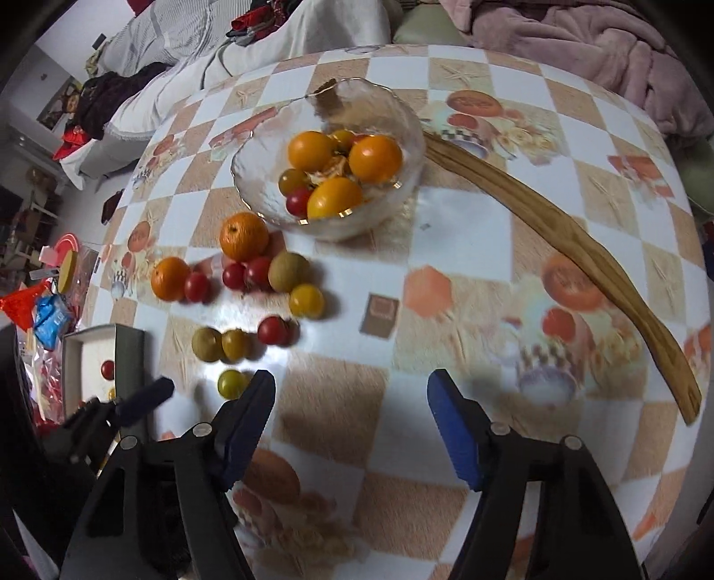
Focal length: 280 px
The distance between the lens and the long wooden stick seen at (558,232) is 0.14 meters.
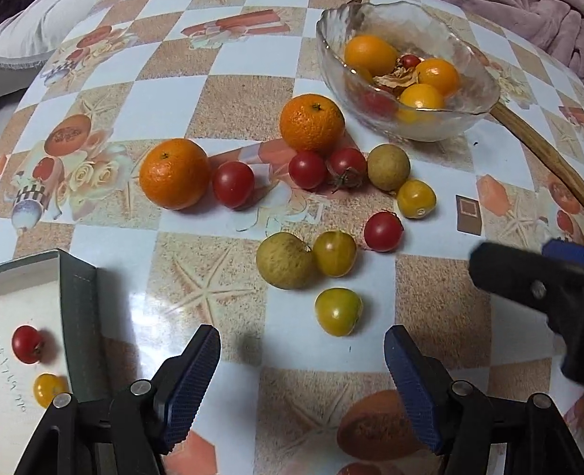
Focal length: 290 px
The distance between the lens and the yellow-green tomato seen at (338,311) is 0.12 meters.
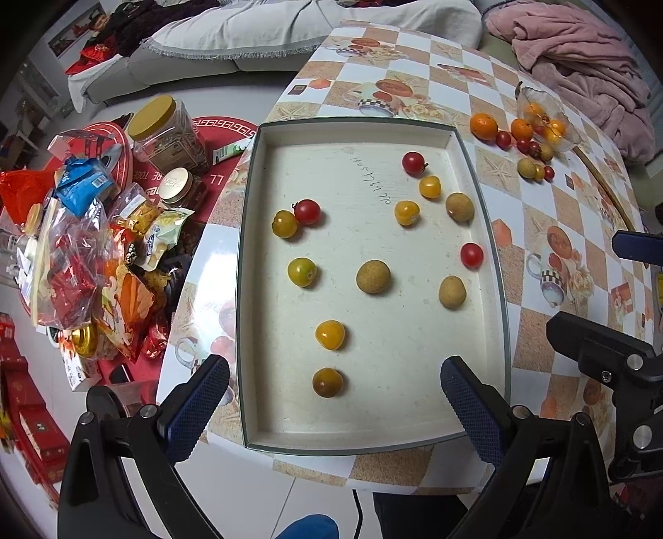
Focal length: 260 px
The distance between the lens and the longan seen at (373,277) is 0.19 meters.
